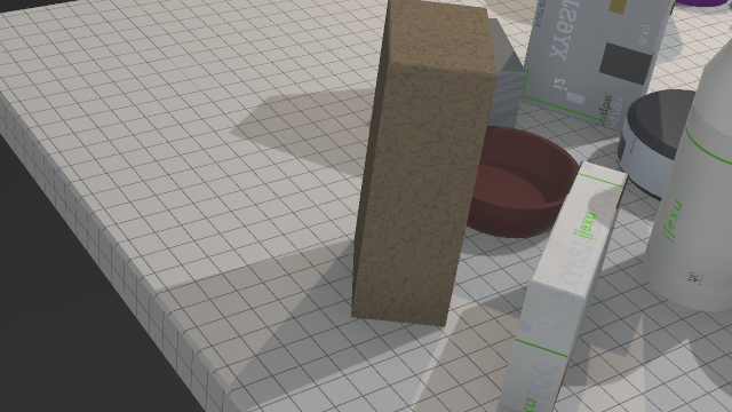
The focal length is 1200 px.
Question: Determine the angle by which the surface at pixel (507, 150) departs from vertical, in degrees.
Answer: About 16 degrees.

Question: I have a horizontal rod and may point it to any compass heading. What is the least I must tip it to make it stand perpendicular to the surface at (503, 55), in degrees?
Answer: About 90 degrees.

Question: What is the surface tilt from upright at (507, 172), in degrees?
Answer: About 90 degrees.

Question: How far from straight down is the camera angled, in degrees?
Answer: About 55 degrees.

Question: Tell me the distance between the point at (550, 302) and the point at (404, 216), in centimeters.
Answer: About 7.9 centimetres.

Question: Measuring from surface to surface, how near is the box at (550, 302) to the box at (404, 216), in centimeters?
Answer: About 3.6 centimetres.

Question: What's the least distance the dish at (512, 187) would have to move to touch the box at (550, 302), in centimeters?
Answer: About 2.5 centimetres.

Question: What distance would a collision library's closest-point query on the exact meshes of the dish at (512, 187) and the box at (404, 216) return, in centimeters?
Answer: About 1.9 centimetres.

